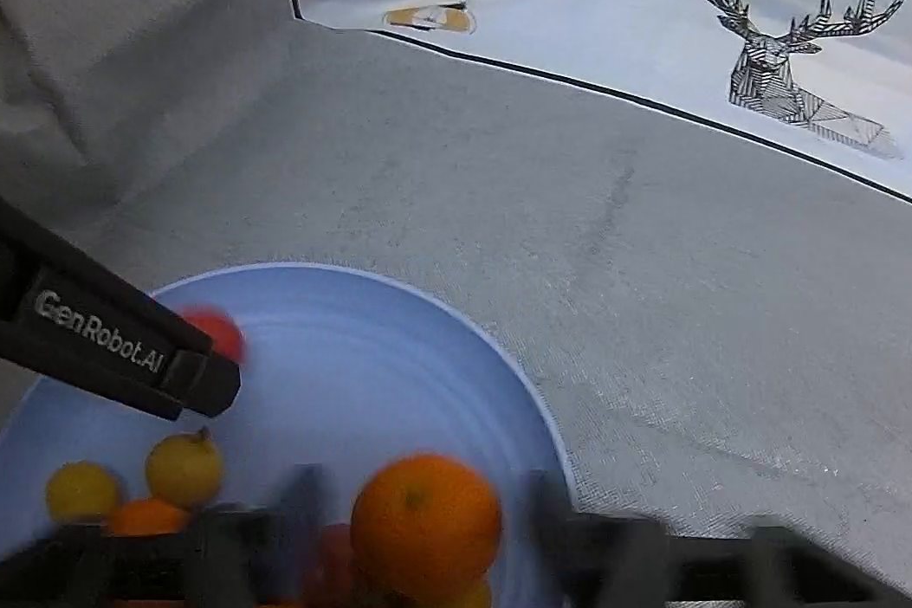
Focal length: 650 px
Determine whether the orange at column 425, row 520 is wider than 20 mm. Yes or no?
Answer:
yes
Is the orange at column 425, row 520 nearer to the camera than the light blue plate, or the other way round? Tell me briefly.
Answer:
Looks like the orange.
